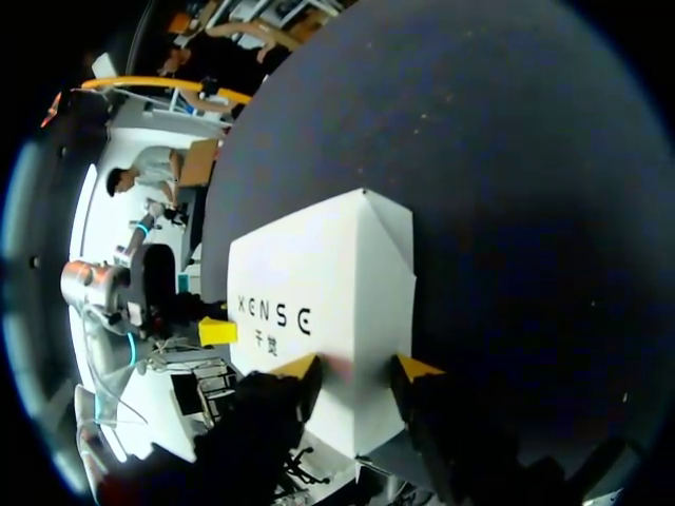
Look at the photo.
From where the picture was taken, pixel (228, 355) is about 0.386 metres away.
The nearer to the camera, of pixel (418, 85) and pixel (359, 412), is pixel (359, 412).
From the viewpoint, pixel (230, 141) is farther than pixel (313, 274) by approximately 0.394 metres.
